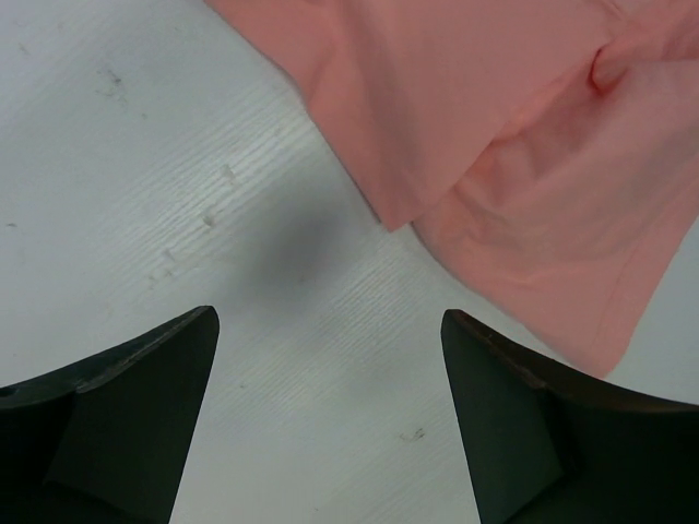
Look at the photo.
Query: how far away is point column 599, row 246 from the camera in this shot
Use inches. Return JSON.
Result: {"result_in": 11}
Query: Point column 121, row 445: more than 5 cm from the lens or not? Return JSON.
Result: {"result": true}
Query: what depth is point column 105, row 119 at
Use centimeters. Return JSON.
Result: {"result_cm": 22}
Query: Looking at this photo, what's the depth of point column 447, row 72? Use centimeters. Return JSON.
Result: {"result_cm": 24}
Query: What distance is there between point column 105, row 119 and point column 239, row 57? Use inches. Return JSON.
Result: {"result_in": 3}
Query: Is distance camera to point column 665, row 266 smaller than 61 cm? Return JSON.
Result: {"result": true}
